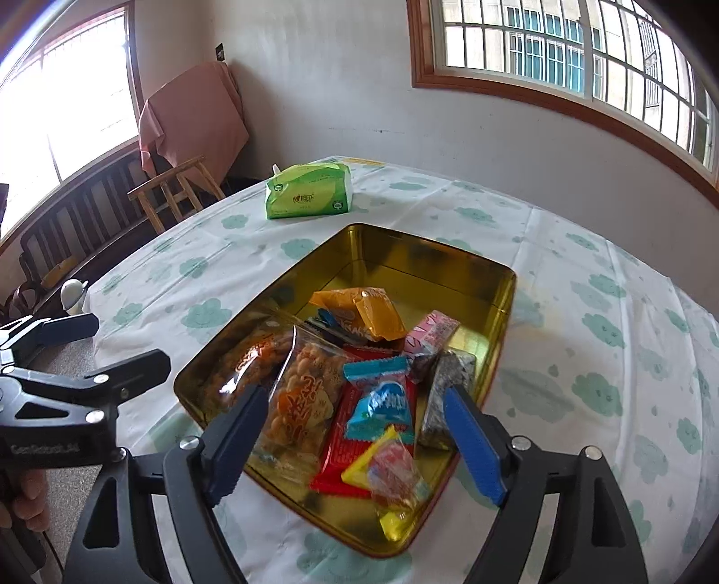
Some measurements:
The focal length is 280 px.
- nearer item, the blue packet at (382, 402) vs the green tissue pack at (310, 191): the blue packet
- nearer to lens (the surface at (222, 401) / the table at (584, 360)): the surface at (222, 401)
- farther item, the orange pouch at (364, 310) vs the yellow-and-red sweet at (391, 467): the orange pouch
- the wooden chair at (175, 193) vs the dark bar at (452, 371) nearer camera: the dark bar
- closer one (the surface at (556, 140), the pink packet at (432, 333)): the pink packet at (432, 333)
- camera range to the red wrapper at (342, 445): 15.4 cm
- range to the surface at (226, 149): 173.7 cm
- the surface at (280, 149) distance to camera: 172.9 cm
